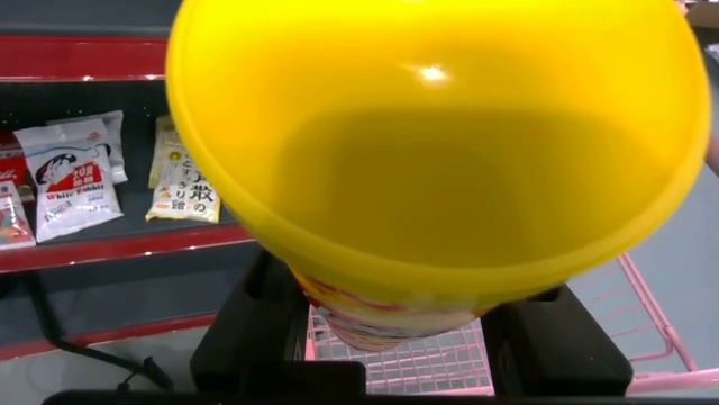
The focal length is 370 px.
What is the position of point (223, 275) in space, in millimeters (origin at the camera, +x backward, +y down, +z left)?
(-1064, 202, 390)

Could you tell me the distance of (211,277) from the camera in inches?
41.59

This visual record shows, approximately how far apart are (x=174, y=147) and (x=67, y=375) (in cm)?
69.1

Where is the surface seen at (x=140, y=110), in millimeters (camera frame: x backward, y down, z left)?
(-804, -207, 475)

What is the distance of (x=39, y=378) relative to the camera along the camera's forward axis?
0.94 m

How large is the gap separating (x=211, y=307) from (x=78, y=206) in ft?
1.51

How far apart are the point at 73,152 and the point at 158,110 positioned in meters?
0.19

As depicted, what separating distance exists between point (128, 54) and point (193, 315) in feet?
2.67

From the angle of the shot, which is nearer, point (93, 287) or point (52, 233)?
point (52, 233)

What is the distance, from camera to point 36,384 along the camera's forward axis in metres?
0.93

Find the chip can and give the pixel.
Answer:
(437, 146)

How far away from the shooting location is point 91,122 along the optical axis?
733 millimetres

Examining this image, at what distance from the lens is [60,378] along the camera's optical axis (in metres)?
0.94

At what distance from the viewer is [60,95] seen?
0.74m

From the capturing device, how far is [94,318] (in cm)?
97.1

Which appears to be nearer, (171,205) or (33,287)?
(171,205)

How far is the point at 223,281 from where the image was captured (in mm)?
1054
